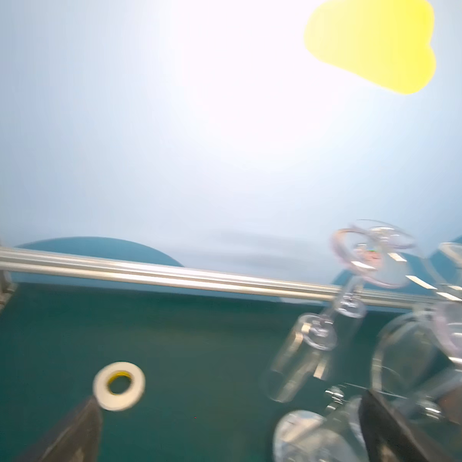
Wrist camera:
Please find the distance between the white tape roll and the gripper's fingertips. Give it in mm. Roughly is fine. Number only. 375
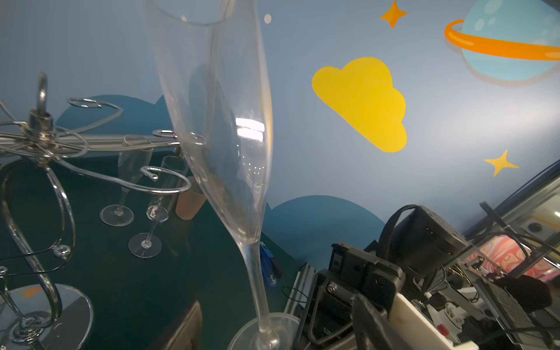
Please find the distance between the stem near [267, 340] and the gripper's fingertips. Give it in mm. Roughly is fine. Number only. 57
